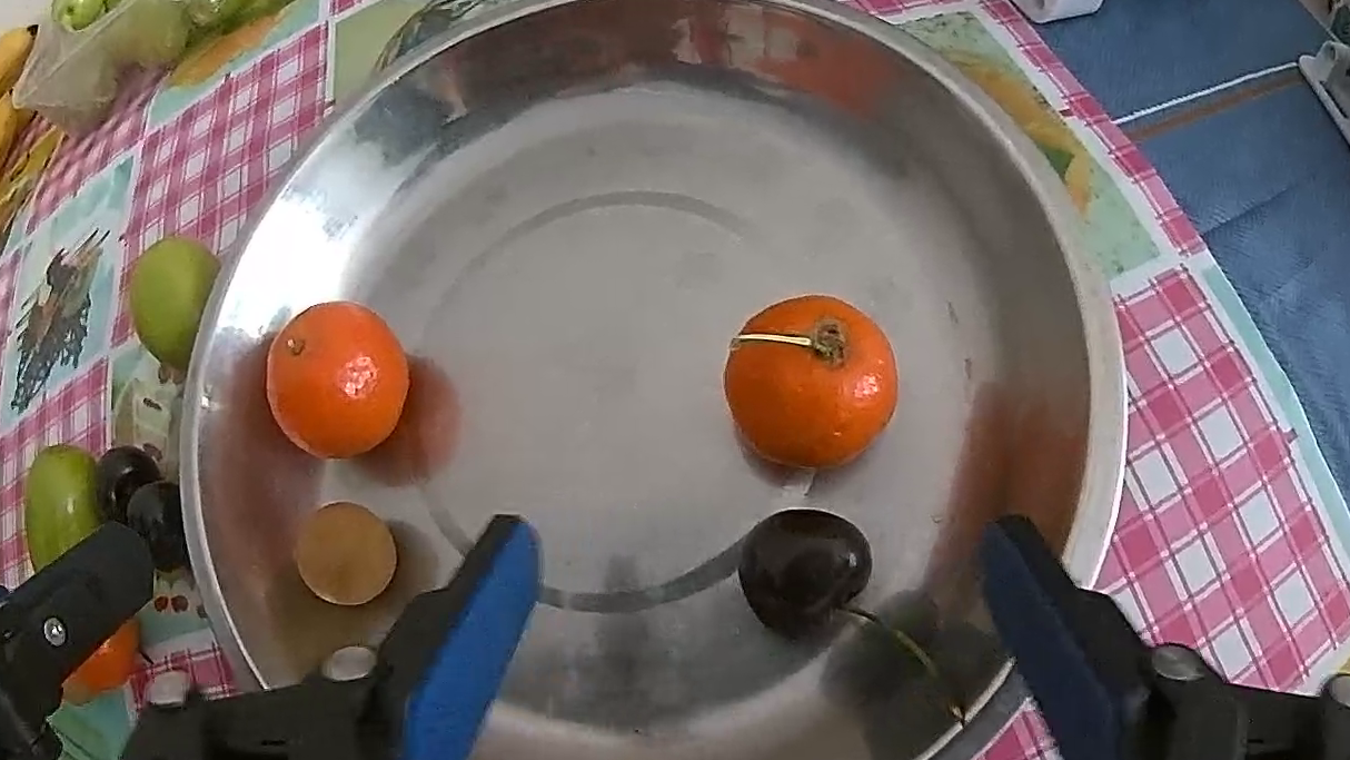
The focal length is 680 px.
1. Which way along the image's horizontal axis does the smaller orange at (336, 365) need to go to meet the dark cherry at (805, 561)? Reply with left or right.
right
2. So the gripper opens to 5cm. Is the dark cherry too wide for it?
nope
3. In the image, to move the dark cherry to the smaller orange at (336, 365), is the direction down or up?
up
